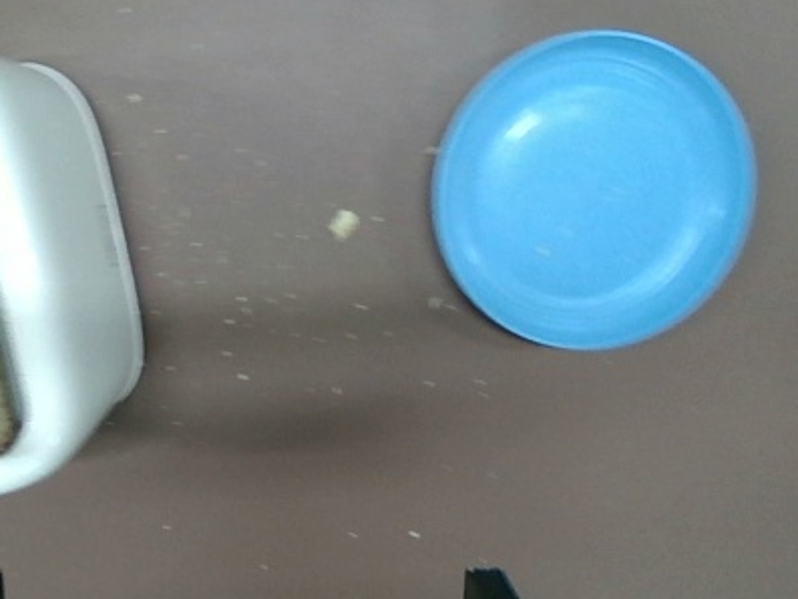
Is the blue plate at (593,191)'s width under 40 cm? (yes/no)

Yes

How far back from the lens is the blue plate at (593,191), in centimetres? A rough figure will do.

50

